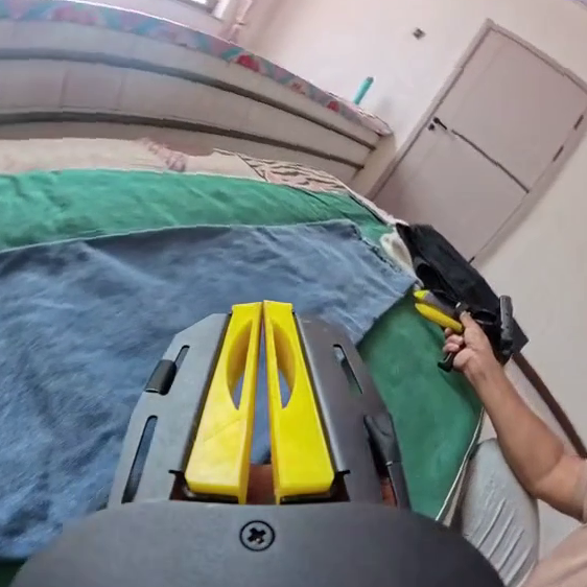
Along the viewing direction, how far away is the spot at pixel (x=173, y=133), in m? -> about 1.18 m
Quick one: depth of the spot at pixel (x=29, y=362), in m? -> about 0.19 m
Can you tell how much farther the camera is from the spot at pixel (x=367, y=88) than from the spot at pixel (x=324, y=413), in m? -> about 2.18 m
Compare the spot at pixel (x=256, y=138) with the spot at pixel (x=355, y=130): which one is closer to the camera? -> the spot at pixel (x=256, y=138)
